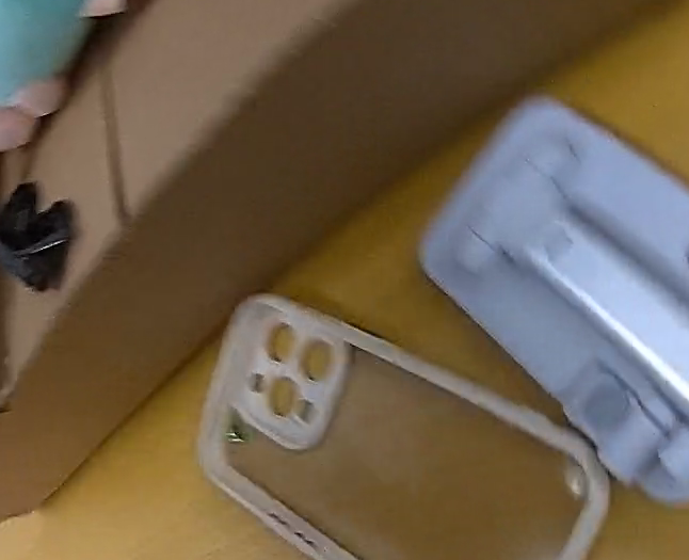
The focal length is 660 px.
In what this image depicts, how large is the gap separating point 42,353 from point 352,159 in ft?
0.393

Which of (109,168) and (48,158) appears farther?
(48,158)

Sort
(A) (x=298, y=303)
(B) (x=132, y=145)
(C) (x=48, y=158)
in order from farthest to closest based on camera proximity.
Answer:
(C) (x=48, y=158) > (B) (x=132, y=145) > (A) (x=298, y=303)

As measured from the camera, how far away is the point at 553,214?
0.158 meters

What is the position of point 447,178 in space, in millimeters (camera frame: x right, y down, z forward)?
(32, -33, 208)

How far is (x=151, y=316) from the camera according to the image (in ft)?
0.741

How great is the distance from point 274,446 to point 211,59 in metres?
0.190

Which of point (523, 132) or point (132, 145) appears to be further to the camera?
point (132, 145)

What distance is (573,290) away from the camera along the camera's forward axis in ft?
0.496

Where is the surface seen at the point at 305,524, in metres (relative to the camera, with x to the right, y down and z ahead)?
(-0.014, 0.083, 0.215)

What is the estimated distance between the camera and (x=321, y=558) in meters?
0.201

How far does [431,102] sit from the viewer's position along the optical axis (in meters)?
0.185

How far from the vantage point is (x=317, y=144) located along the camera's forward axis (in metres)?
0.183

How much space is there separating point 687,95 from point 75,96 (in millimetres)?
376

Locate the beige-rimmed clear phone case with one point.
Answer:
[406, 479]

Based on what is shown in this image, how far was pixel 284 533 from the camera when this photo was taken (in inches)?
8.41

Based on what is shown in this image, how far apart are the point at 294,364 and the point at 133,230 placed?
0.082 meters

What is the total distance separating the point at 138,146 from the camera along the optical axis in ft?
1.094
